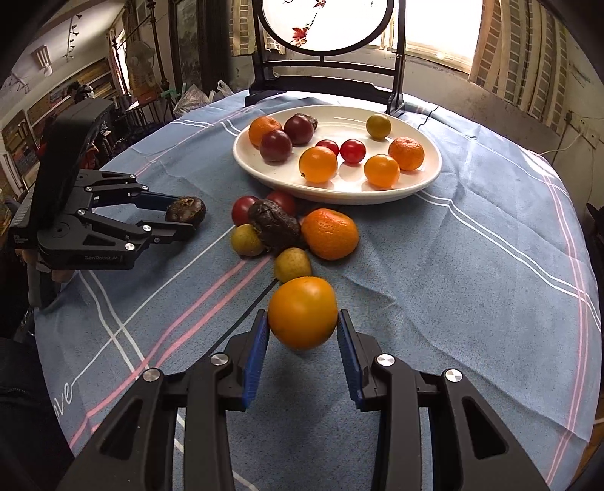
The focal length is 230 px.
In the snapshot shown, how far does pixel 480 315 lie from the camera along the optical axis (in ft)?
0.461

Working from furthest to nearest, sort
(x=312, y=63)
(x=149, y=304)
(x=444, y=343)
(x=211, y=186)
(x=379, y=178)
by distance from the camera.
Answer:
(x=312, y=63)
(x=211, y=186)
(x=379, y=178)
(x=149, y=304)
(x=444, y=343)

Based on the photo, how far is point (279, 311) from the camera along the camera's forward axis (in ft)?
0.367

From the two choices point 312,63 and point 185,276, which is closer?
point 185,276

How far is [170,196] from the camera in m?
0.204

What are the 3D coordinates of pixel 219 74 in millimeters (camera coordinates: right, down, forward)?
(-589, -1284, 1184)

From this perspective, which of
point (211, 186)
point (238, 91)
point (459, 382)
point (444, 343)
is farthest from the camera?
point (238, 91)

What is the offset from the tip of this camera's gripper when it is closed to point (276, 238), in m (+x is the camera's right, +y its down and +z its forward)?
(-0.020, -0.049, 0.033)

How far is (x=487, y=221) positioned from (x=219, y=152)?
370 mm

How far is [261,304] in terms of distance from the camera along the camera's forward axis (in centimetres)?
16.1

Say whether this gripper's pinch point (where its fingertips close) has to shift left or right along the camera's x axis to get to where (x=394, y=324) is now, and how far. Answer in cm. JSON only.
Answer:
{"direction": "right", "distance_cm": 5.6}

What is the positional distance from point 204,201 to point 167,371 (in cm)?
17.8

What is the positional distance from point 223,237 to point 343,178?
0.451 feet

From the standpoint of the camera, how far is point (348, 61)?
839 mm

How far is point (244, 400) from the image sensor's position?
0.064 meters

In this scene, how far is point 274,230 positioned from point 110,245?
0.399 ft

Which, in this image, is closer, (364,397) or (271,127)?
(364,397)

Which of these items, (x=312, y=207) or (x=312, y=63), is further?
(x=312, y=63)

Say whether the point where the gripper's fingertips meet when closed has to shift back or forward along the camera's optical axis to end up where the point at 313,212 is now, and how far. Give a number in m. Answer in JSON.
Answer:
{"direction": "forward", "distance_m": 0.044}

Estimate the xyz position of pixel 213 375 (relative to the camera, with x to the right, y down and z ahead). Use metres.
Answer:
(-0.030, 0.040, 0.067)

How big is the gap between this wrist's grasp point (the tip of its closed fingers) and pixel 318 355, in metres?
0.027

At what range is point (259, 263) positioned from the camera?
18.4 cm

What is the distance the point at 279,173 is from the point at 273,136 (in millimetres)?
47

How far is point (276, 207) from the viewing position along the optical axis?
0.165 metres

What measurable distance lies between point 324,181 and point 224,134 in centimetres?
24.5

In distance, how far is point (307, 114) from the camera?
12.86 inches

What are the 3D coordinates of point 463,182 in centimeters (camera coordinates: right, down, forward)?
(21.6, -10.1, 25.0)
